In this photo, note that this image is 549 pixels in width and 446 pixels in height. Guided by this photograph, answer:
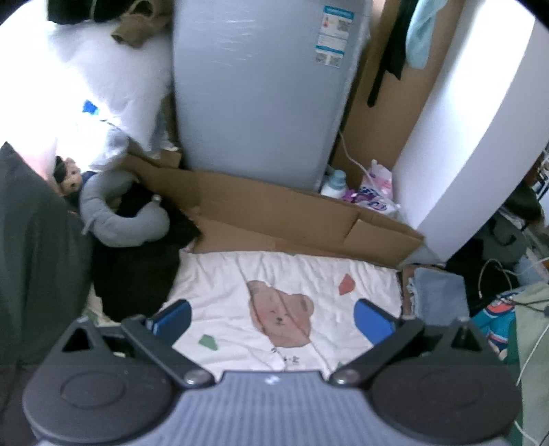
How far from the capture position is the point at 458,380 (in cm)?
4.7

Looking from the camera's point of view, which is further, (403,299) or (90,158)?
(403,299)

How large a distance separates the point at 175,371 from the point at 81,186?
0.728 metres

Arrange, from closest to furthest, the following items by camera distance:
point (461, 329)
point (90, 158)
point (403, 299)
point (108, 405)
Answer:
1. point (108, 405)
2. point (461, 329)
3. point (90, 158)
4. point (403, 299)

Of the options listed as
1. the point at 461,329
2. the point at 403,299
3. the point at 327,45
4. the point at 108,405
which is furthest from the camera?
the point at 403,299

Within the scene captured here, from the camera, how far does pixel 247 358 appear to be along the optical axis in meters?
0.612

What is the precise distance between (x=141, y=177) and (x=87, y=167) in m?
0.199

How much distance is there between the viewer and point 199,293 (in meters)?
0.685

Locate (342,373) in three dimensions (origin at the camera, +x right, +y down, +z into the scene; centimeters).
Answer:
(1.7, 3.6, 6.0)

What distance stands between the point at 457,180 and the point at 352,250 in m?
0.414

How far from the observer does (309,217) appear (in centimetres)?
77.5

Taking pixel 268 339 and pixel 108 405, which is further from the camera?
pixel 268 339

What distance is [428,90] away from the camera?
664 mm

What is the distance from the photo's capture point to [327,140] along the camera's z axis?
0.671m

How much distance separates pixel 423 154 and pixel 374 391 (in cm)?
88.0

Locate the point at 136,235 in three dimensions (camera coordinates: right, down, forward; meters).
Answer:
(-0.376, -0.011, 0.606)

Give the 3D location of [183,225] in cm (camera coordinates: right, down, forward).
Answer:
(-30.5, -4.3, 78.3)

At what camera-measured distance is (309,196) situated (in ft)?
2.367

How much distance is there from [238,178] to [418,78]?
699 mm

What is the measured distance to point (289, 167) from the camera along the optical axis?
2.406 ft

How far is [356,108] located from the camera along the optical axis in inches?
30.95

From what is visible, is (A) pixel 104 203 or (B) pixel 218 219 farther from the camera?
(B) pixel 218 219
